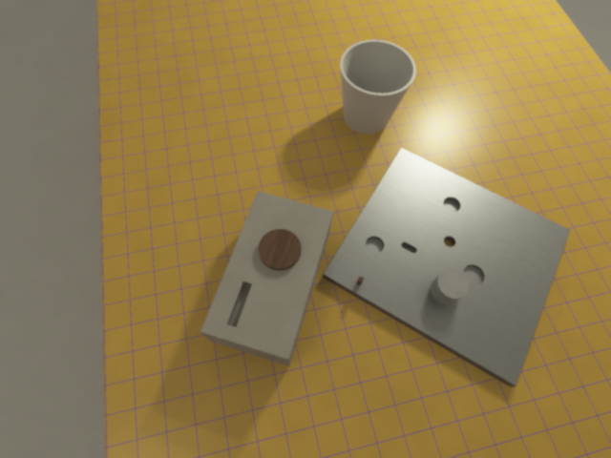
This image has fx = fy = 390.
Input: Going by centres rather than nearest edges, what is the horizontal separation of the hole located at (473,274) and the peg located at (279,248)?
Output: 211 mm
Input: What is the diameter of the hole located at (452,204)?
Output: 21 mm
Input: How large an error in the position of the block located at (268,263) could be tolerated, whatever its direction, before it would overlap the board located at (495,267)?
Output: 6 mm
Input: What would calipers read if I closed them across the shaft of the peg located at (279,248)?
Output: 42 mm
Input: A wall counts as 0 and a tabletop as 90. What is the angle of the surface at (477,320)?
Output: 90°
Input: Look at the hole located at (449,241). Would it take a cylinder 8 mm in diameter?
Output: yes
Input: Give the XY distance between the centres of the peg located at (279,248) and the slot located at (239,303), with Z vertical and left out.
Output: 65 mm
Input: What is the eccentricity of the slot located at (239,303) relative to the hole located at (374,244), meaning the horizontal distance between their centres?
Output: 162 mm
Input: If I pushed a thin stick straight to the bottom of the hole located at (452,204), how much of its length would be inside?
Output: 7 mm
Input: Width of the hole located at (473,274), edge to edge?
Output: 23 mm
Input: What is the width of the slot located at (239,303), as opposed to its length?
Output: 9 mm
